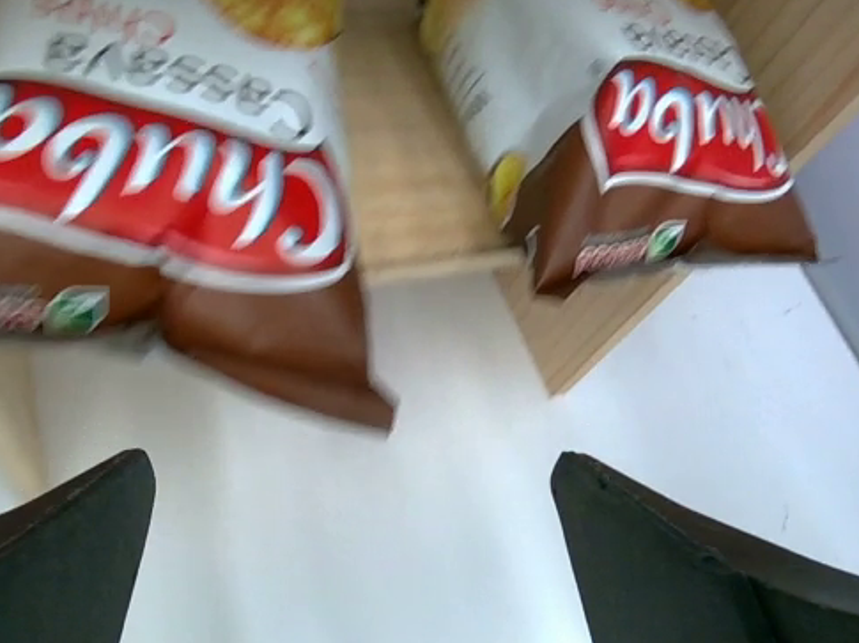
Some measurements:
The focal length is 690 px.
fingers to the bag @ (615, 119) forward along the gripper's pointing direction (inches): 6.6
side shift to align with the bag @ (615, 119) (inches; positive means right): 3.8
